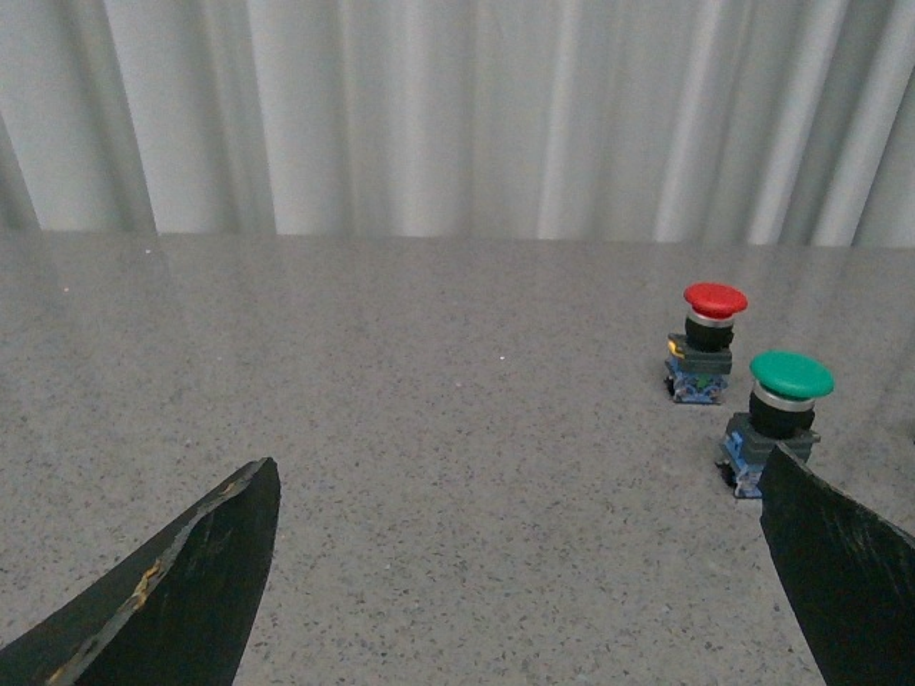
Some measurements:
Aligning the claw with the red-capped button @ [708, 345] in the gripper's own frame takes 15 cm right and 11 cm down.
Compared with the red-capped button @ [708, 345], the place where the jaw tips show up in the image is lower.
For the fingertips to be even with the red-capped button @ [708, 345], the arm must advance 24 cm.
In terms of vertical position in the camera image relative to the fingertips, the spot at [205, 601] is further down.
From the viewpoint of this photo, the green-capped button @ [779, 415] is 28 cm away.
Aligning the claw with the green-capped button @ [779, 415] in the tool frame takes 15 cm right and 10 cm down.
